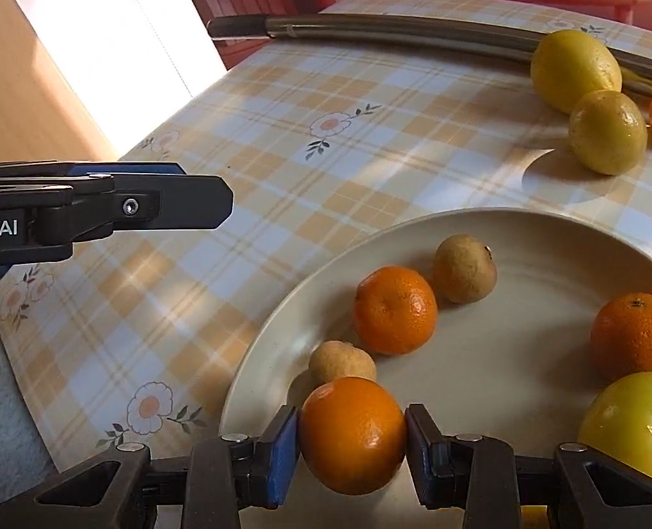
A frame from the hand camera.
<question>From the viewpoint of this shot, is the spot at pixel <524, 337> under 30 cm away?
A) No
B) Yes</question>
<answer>B</answer>
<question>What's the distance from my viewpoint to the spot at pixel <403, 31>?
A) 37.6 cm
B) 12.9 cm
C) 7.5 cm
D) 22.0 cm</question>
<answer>A</answer>
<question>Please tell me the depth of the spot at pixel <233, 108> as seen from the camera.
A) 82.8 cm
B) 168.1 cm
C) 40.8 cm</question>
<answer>C</answer>
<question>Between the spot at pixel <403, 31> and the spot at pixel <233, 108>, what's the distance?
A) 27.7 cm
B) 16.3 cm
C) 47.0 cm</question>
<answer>B</answer>
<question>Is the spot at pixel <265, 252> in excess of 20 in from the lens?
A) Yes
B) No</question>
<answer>B</answer>
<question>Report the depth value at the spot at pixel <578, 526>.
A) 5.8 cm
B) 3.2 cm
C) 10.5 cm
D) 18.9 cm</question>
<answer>A</answer>
